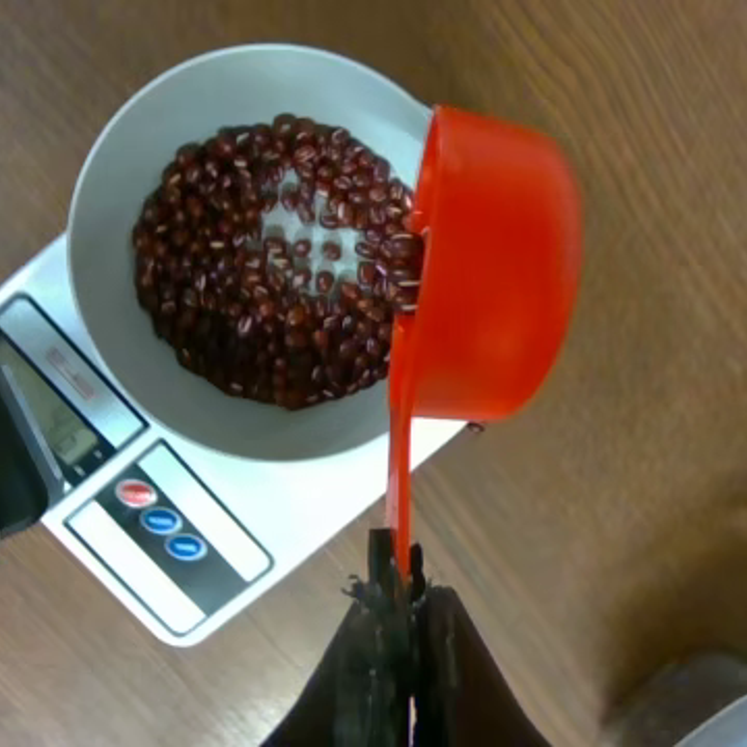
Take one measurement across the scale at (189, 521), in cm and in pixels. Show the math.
Actual span ~ 15.4 cm
Opposite edges: (10, 276), (298, 563)
Span in pixels = sqrt((298 - 10)**2 + (563 - 276)**2) = 407 px
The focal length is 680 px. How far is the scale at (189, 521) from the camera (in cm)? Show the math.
Distance from the camera = focal length * actual span / span in pixels = 680 * 15.4 / 407 = 25.7 cm
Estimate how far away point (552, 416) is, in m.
0.296
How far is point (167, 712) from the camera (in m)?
0.293
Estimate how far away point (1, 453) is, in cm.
14.2
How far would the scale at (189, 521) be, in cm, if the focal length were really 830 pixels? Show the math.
Distance from the camera = focal length * actual span / span in pixels = 830 * 15.4 / 407 = 31.4 cm
